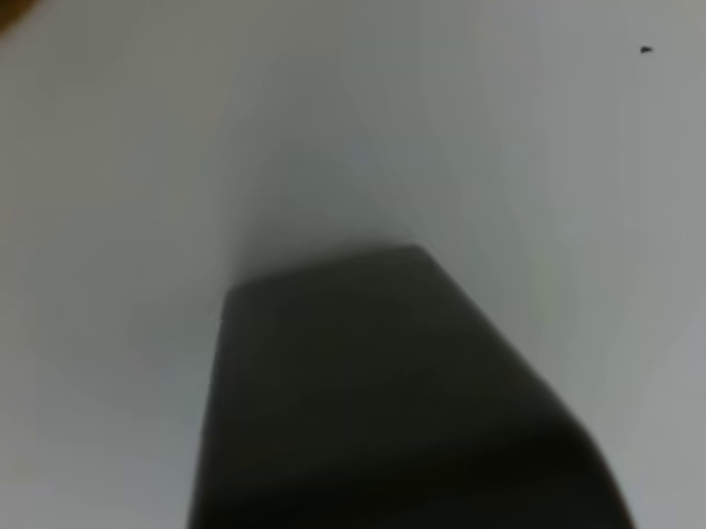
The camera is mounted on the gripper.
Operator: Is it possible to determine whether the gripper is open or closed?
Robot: No, it is unclear.
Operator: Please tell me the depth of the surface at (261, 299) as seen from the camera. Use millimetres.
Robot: 157 mm.
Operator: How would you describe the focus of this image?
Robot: The image is rather blurry, with soft edges and little fine detail visible.
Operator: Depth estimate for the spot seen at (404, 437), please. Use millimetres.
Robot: 93 mm.
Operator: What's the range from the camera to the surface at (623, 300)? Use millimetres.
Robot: 176 mm.
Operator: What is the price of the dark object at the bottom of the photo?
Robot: The price of the dark object cannot be determined from the photo.
